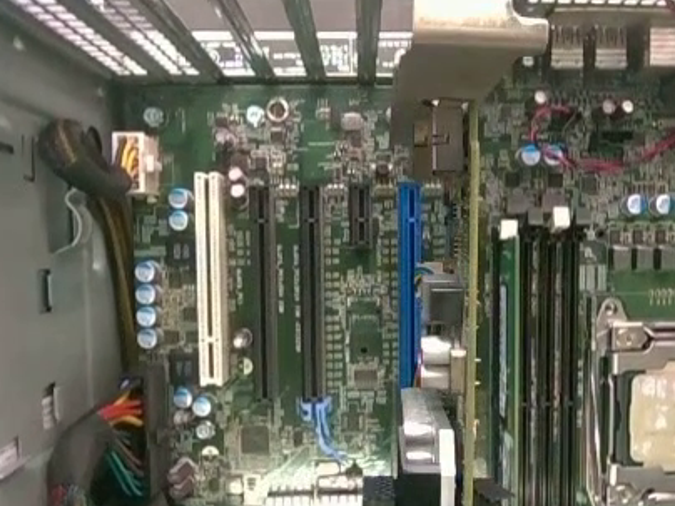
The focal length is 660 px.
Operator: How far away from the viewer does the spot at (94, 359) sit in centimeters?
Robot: 26.0 cm.
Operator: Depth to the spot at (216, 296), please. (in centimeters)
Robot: 26.8 cm.
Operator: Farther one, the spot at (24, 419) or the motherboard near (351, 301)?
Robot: The motherboard near (351, 301).
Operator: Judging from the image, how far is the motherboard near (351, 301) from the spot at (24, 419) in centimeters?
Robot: 12.9 cm.
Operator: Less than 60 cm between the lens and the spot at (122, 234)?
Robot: Yes.
